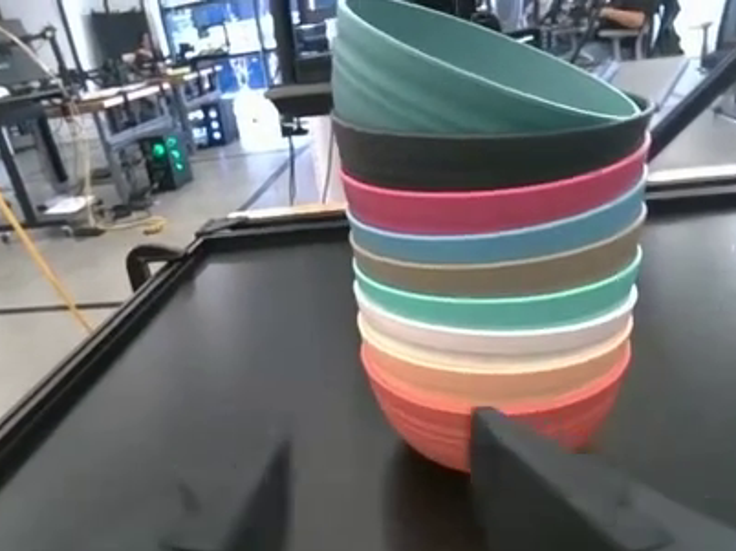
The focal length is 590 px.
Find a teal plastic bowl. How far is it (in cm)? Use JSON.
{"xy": [436, 75], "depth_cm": 22.2}
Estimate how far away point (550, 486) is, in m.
0.075
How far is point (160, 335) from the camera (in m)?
0.589
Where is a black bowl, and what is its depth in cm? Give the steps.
Pixel: (427, 163)
Edge pixels: (341, 156), (645, 137)
Span in the image = sqrt((645 - 341)^2 + (156 - 137)^2) = 305 px
True span: about 12.8 cm
Distance from the camera = focal length * true span / span in the image = 590 * 12.8 / 305 = 24.8 cm
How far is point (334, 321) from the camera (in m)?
0.560
